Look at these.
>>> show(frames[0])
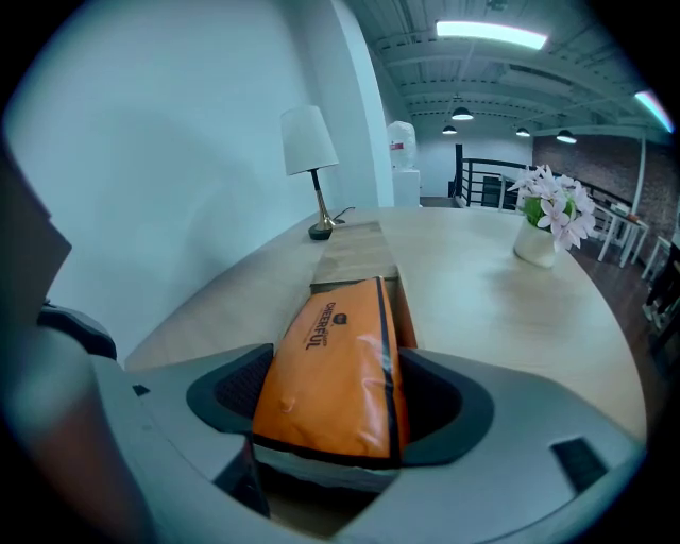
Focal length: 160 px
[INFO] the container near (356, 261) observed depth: 222 mm.
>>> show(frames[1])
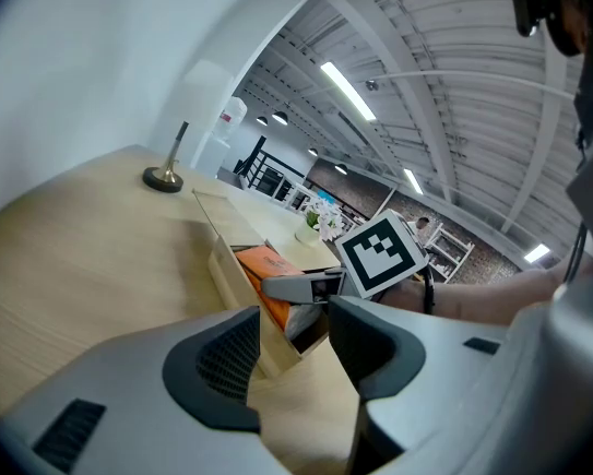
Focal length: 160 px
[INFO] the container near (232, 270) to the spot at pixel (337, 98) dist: 3826 mm.
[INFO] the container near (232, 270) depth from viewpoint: 247 mm.
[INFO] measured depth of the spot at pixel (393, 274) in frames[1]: 135 mm.
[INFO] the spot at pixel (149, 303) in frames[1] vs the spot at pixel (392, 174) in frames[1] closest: The spot at pixel (149, 303) in frames[1].
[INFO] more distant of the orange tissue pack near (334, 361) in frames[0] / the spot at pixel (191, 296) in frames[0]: The spot at pixel (191, 296) in frames[0].
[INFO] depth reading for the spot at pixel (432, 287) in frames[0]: 249 mm.
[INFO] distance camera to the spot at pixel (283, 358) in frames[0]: 95 mm.
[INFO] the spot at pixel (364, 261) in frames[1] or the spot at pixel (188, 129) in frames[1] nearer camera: The spot at pixel (364, 261) in frames[1].
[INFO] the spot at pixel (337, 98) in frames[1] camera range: 2620 mm.
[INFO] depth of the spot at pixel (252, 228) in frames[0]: 553 mm.
